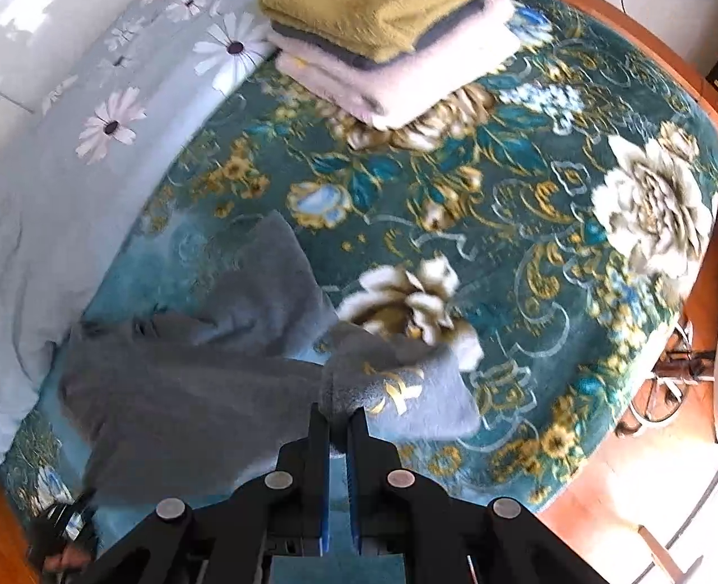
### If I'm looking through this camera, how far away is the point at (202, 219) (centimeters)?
46.8 cm

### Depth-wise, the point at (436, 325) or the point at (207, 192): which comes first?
The point at (436, 325)

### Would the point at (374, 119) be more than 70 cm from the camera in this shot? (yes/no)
No

